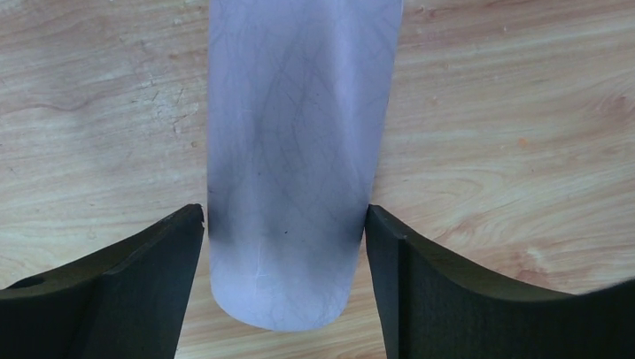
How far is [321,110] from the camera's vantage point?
12.0cm

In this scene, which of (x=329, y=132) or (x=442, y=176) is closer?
(x=329, y=132)

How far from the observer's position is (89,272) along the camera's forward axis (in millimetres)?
78

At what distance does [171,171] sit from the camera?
0.165 m

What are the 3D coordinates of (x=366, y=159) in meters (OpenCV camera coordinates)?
(0.017, -0.007, 0.133)

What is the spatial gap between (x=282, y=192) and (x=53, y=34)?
106mm

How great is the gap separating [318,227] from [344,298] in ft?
0.133

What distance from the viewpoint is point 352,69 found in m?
0.116

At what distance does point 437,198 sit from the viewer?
18.2cm

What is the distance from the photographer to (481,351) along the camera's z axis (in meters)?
0.060

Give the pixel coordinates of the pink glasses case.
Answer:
(298, 132)

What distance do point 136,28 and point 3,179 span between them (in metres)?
0.095

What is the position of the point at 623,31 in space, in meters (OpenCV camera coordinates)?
(0.120, -0.058, 0.152)

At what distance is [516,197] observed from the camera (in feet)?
0.606

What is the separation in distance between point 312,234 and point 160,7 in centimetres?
10.1

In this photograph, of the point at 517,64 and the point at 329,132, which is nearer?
the point at 329,132

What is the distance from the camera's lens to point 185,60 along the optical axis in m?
0.144
